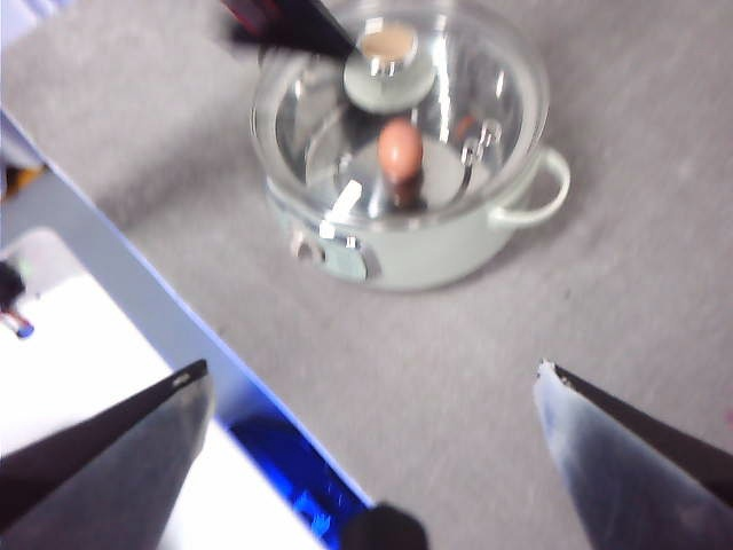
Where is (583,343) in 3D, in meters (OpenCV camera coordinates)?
(0.184, 0.062, 0.459)

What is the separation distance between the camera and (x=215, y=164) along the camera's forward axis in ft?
1.923

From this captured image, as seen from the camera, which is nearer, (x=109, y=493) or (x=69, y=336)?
(x=109, y=493)

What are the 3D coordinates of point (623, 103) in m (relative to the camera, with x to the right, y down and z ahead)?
(0.266, -0.182, 0.558)

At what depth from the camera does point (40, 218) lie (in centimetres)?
155.0

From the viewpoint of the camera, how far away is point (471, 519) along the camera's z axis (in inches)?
16.21

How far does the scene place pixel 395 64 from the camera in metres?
0.367

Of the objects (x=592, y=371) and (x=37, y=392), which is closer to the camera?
(x=592, y=371)

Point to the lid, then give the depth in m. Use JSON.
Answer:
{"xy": [481, 69], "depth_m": 0.446}

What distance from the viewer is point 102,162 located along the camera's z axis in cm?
60.3

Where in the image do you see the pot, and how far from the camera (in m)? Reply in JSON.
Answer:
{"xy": [424, 258], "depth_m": 0.413}

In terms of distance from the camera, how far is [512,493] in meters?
0.416

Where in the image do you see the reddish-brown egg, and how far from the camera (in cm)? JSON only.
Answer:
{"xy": [400, 150], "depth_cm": 45.8}

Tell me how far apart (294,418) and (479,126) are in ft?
1.040

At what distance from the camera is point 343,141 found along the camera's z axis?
52.5 centimetres

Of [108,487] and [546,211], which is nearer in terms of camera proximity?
[108,487]

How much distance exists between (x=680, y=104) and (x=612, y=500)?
1.882 feet

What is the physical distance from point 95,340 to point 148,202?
0.162 m

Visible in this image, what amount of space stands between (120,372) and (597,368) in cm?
43.0

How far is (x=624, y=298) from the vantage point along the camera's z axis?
1.547 feet
